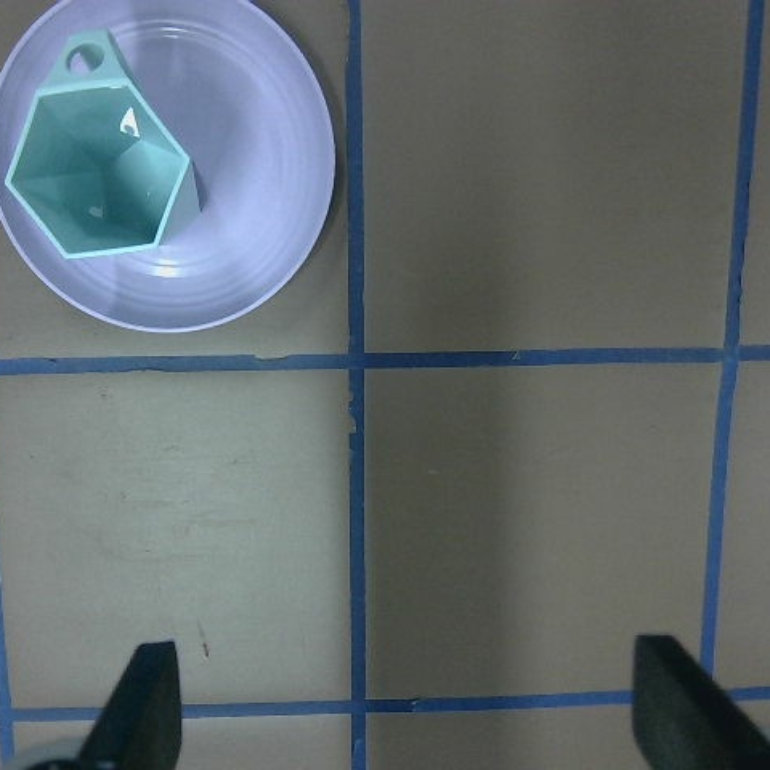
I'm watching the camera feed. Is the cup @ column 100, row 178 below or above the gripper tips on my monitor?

above

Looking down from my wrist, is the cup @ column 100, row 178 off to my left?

yes

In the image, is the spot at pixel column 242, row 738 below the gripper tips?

yes

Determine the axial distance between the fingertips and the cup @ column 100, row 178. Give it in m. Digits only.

0.306

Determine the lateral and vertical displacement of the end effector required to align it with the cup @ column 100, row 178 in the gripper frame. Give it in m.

0.161 to the left / 0.150 up

